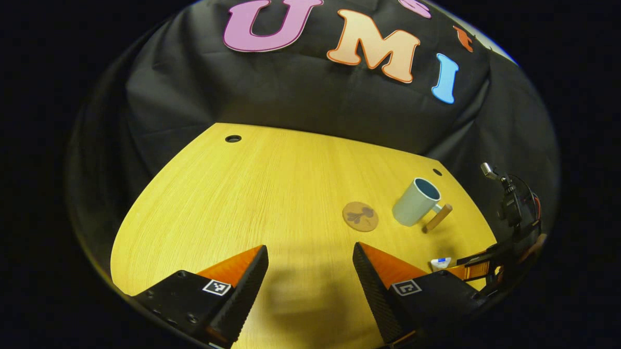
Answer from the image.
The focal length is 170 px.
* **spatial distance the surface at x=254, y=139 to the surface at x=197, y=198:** 31.4cm
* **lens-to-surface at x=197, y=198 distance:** 28.8cm
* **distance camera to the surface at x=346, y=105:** 55.3cm
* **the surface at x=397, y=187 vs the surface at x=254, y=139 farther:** the surface at x=254, y=139
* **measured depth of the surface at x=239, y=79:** 47.2cm
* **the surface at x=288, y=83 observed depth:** 49.9cm
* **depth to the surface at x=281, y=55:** 42.0cm
